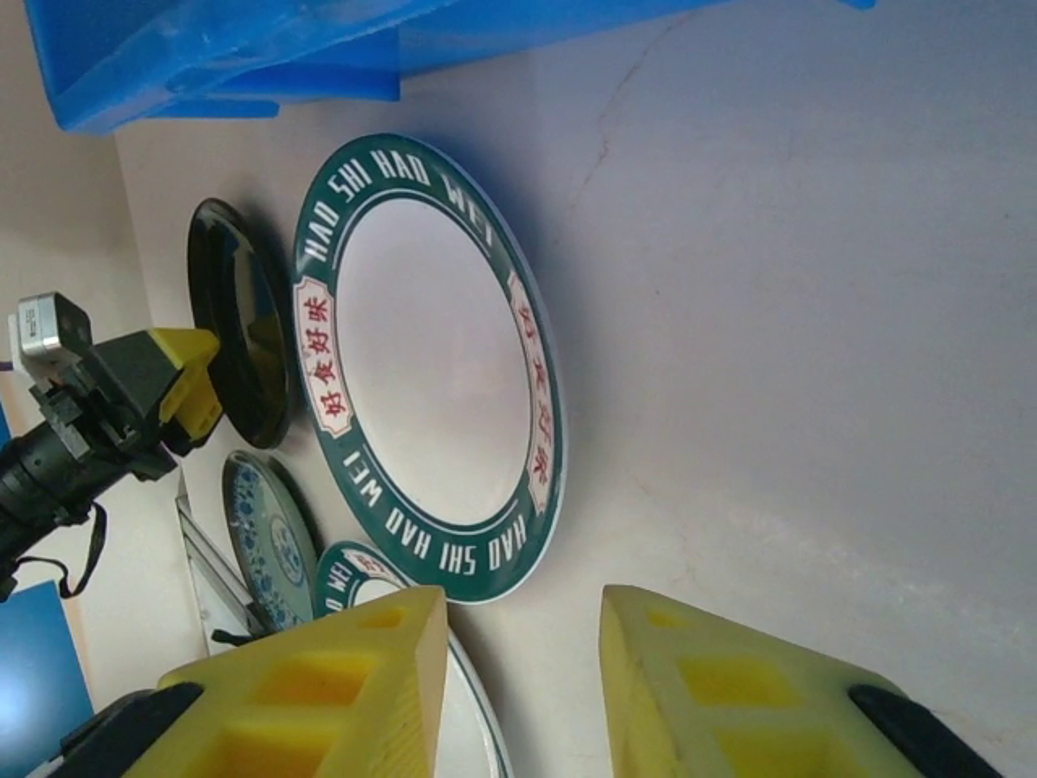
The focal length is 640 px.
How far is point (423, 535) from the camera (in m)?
0.27
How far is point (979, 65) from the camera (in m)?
0.11
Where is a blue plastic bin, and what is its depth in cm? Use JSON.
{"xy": [211, 57], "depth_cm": 11.5}
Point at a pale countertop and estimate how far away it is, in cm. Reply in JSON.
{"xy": [810, 292], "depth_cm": 14.0}
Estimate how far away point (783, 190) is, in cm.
13.9
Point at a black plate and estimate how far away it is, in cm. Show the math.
Location: (242, 316)
Edge pixels: (222, 201), (259, 448)
Size in the image = √((259 - 222)² + (448 - 201)²) = 250 px
Actual size ≈ 14.6 cm
Depth = focal length · actual size / size in the image = 640 · 14.6 / 250 = 37.4 cm
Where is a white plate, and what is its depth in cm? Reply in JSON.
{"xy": [430, 365], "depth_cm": 25.0}
